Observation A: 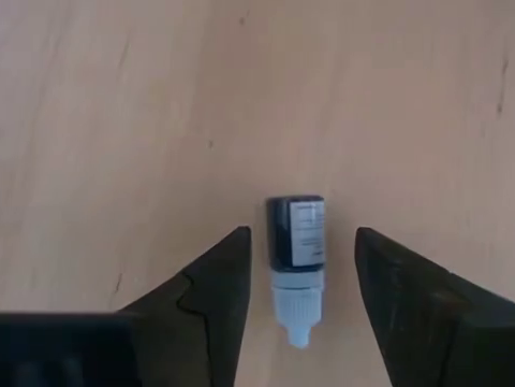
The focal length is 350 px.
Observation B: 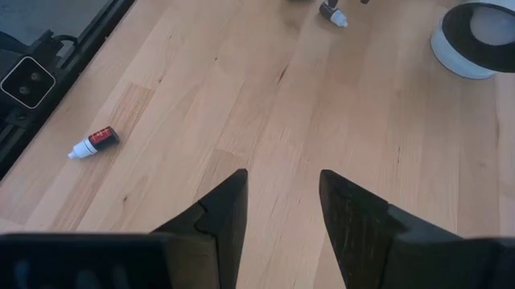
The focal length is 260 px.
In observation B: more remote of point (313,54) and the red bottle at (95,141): point (313,54)
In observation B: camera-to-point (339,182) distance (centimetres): 9.1
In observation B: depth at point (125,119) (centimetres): 29.3
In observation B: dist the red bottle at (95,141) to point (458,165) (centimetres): 40.8
